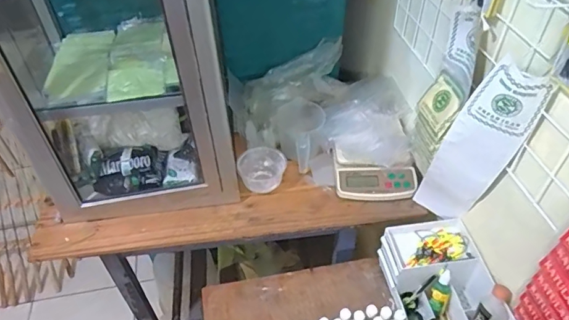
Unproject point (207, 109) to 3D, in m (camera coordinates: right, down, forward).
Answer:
(-0.130, -0.085, 0.725)

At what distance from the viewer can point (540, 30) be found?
55.9 centimetres

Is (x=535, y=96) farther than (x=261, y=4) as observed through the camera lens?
No

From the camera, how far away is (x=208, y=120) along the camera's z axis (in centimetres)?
74.2

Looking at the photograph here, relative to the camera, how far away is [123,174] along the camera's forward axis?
0.813 metres

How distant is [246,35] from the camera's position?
39.63 inches

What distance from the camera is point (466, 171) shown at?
69.6cm

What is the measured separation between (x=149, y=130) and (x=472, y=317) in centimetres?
66.7

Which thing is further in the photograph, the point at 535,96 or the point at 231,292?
the point at 231,292

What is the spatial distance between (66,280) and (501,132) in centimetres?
159.4

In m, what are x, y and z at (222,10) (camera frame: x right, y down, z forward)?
(-0.132, -0.313, 0.912)

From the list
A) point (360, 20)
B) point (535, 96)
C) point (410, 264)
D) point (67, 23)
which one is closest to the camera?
point (535, 96)

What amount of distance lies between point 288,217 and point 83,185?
41.4 centimetres

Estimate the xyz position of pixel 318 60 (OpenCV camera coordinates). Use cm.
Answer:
(7.4, -22.1, 97.2)

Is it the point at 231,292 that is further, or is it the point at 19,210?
the point at 19,210

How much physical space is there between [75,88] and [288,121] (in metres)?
0.435

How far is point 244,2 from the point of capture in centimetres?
91.4

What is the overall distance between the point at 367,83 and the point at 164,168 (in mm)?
515

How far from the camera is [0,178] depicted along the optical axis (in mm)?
1557

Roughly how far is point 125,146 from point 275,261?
56.4 centimetres

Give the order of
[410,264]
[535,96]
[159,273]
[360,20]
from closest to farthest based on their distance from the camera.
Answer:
[535,96] → [410,264] → [360,20] → [159,273]

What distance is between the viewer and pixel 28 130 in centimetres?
143.7

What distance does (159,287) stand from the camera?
163.0 centimetres
